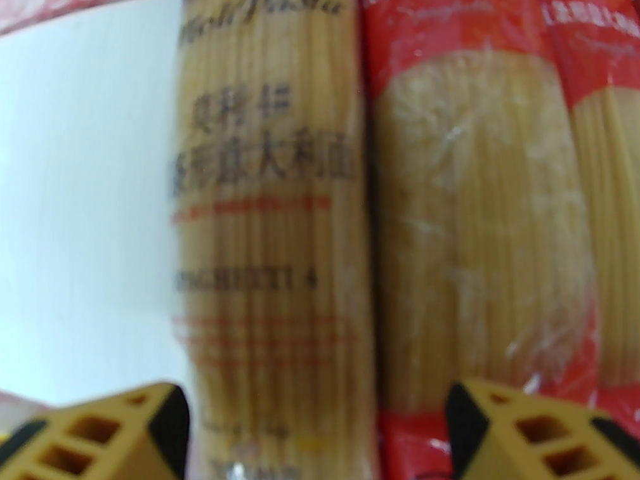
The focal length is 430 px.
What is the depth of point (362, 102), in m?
0.13
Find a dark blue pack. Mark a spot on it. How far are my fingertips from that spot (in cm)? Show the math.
Where the fingertips would meet: at (328, 414), depth ≈ 9.0 cm
Dark blue pack: at (269, 149), depth ≈ 12.3 cm
Forward = object depth - fingertip depth = 12.3 - 9.0 = 3.3 cm
Right of the fingertips ≈ -1.7 cm
Down from the fingertips ≈ -6.5 cm
Straight-line distance = √(forward² + right² + down²) = √(3.3² + (-1.7)² + (-6.5)²) = 7.5 cm
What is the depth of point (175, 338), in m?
0.15
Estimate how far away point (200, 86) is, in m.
0.14
